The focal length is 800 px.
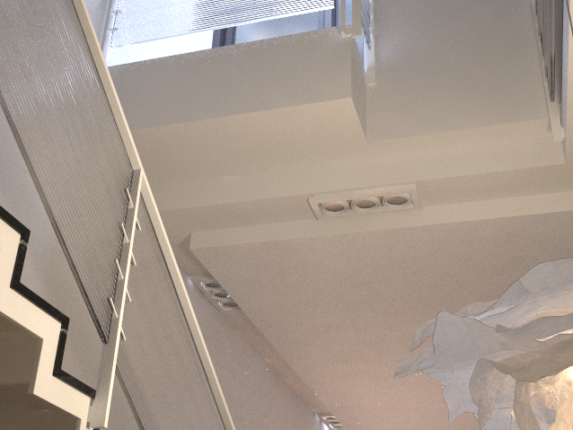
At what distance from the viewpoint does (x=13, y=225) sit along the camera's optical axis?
2.32m

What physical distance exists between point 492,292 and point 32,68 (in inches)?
160

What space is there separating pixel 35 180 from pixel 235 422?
4.58m

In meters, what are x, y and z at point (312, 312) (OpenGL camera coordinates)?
(0.20, -0.75, -6.12)

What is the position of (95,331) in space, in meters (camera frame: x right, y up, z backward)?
(-1.09, -0.67, -4.51)

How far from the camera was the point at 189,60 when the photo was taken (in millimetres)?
4743

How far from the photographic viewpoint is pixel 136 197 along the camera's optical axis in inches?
118

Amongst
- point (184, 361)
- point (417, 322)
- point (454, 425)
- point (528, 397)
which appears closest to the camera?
point (528, 397)

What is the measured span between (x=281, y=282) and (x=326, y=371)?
202cm

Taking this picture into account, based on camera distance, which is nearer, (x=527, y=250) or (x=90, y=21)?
(x=90, y=21)

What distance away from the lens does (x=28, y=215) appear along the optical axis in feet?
13.1

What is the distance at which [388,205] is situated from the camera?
482 centimetres

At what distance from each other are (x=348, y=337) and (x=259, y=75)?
279cm

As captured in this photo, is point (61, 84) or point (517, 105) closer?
point (61, 84)

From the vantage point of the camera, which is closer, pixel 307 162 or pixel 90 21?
pixel 90 21

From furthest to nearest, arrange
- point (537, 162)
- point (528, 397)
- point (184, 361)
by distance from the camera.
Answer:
point (537, 162)
point (184, 361)
point (528, 397)

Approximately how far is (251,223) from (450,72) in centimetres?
156

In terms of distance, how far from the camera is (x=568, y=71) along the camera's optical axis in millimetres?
3735

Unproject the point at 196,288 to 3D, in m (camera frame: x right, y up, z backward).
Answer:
(-0.69, -0.56, -6.06)

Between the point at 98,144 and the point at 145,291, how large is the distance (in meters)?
0.61

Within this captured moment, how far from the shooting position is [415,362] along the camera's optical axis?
2.05 m

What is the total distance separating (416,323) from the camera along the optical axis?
20.5 ft

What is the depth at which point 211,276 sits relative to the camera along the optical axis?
5.86m
